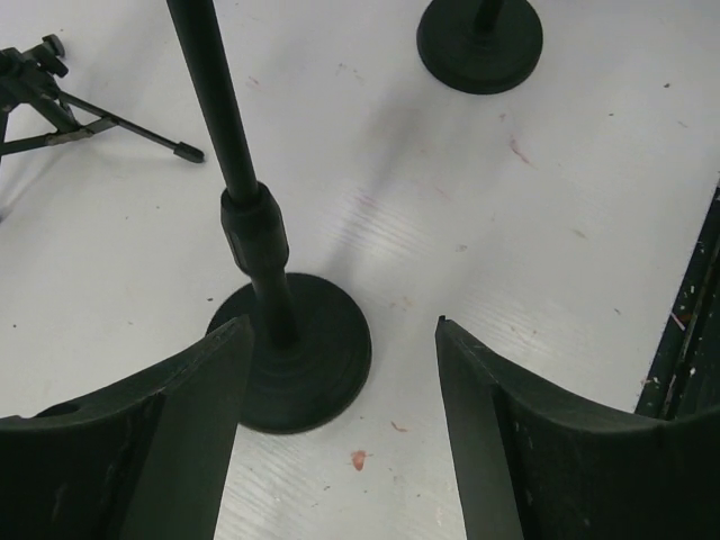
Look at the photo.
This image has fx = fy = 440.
Q: Quick check: is the tripod stand at <28, 72> more than 50 centimeters away from the fingertips on the gripper, as the crow flies?
A: no
Q: To place the tripod leg at <183, 151> at the tripod stand at <28, 72>, which direction across the image would it travel, left or right?
A: left
